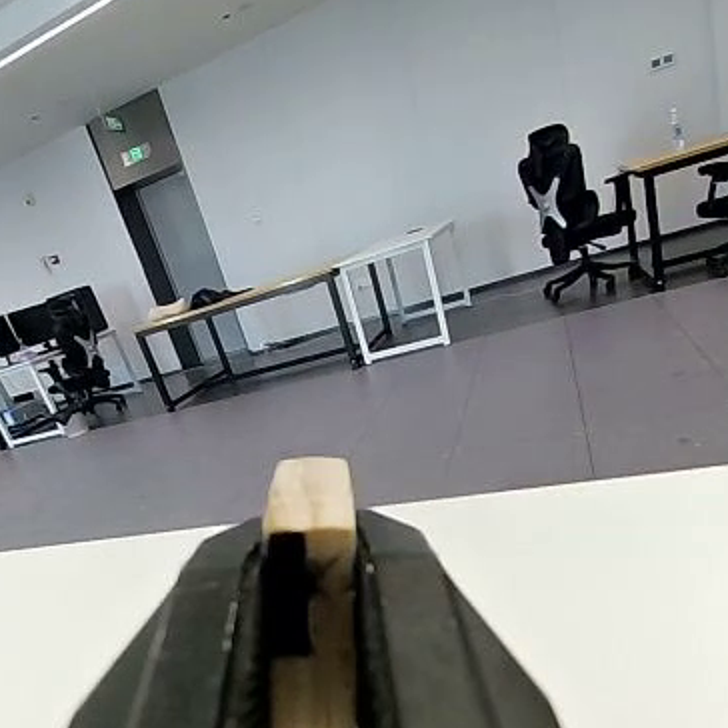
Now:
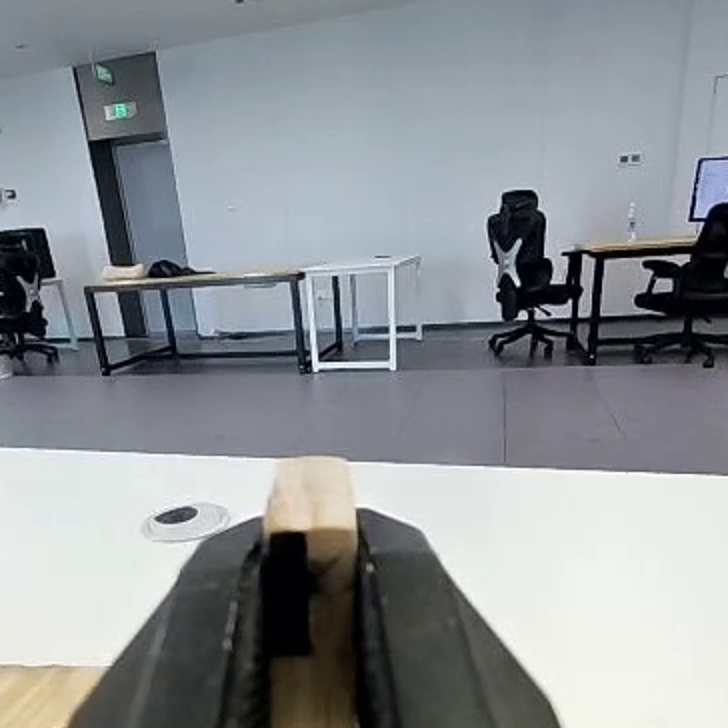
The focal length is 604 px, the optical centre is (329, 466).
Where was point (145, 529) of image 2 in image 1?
hidden
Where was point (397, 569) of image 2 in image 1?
on the gripper
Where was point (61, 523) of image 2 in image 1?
hidden
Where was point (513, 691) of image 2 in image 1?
on the gripper
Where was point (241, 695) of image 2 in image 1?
on the gripper
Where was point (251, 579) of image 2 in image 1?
on the gripper
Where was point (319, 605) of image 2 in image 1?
on the gripper
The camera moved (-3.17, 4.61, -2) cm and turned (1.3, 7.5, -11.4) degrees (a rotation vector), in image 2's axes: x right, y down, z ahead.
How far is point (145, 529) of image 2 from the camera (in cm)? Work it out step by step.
Same point in image 1: hidden, so can't triangulate
Depth by eye ≈ 38.0 cm
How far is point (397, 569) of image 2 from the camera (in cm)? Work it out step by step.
Same point in image 1: it moves with the camera, so can't triangulate
Depth by eye ≈ 7.4 cm
